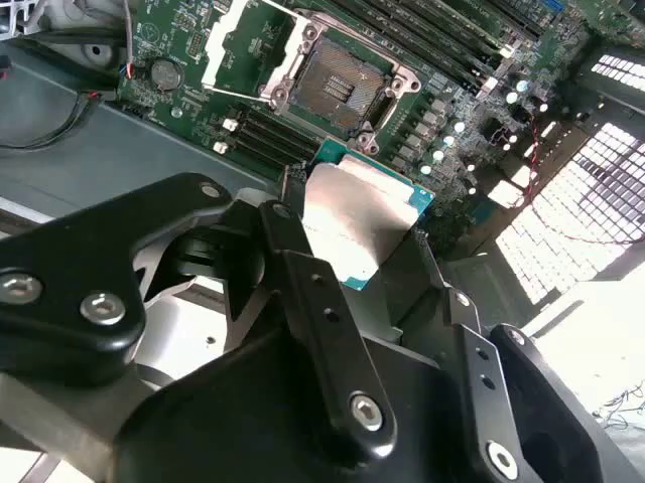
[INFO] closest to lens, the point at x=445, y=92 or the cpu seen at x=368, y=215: cpu seen at x=368, y=215
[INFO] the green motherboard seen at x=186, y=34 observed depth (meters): 0.272
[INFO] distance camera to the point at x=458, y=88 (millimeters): 289
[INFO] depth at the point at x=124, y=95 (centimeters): 29.5
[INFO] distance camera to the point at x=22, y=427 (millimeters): 60
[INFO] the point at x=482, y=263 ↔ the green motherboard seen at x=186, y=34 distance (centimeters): 27.2
